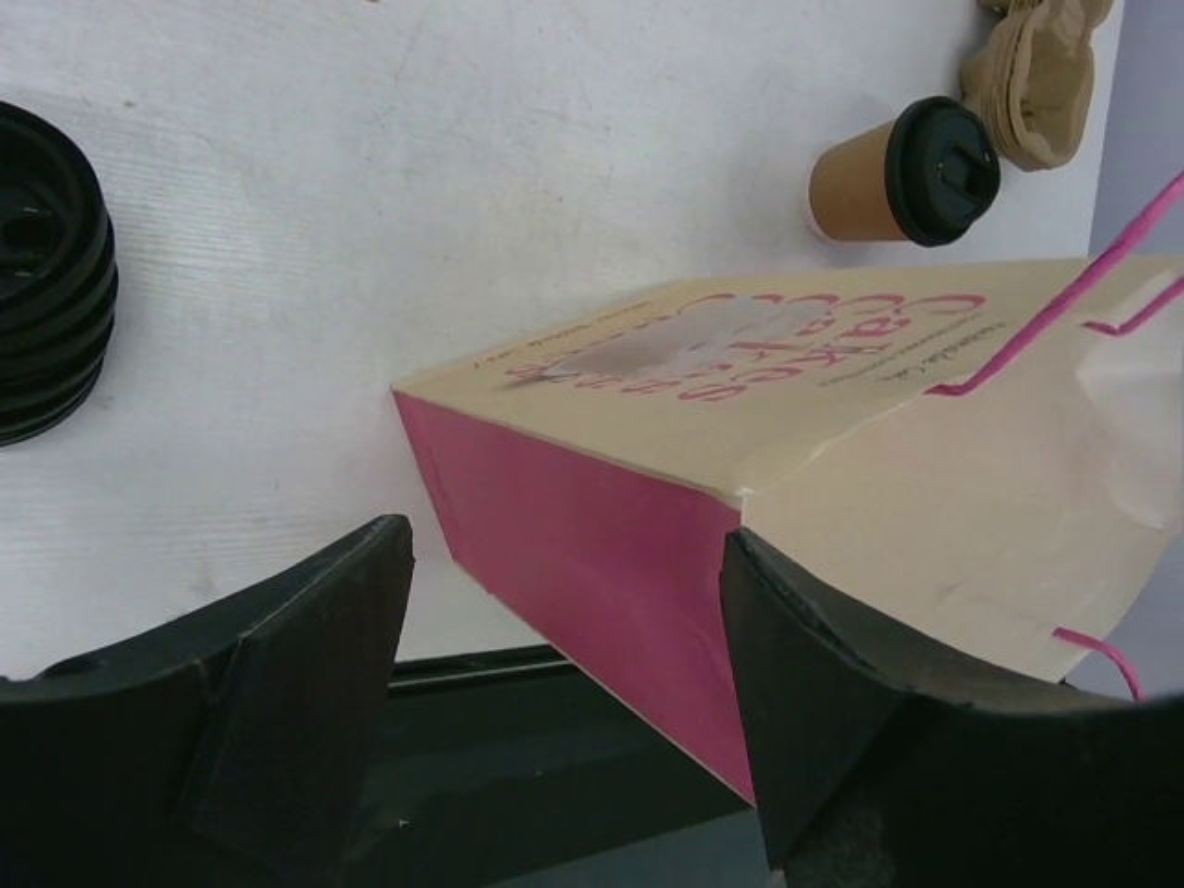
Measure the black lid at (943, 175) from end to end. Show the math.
Physical span ~ 8.8 cm
Endpoints: (943, 97), (943, 245)
Apparent span = 245 - 97 = 148 px
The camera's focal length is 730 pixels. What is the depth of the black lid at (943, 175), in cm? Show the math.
Depth = focal length * physical span / apparent span = 730 * 8.8 / 148 = 43.4 cm
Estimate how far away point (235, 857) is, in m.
0.08
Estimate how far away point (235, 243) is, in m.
0.34
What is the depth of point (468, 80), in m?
0.39
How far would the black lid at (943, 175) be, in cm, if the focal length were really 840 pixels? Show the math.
Depth = focal length * physical span / apparent span = 840 * 8.8 / 148 = 49.9 cm
